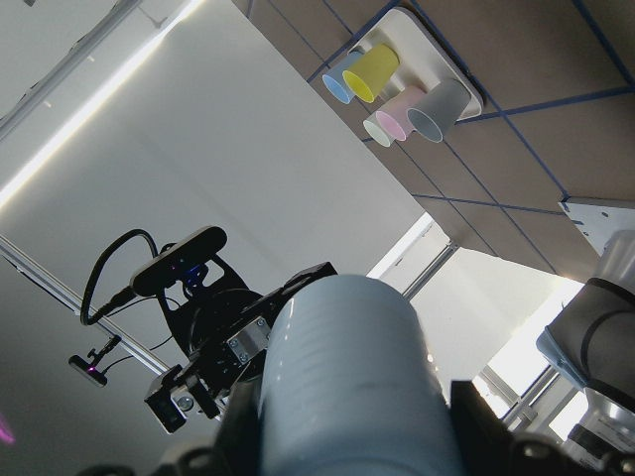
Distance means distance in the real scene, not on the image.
The straight-line distance between pixel <217, 100> and pixel <301, 200> is 2.2 feet.
The distance between the lens and pixel <217, 100> is 7.6 feet.
From the lens, pixel <33, 210> is about 7.3 feet away.
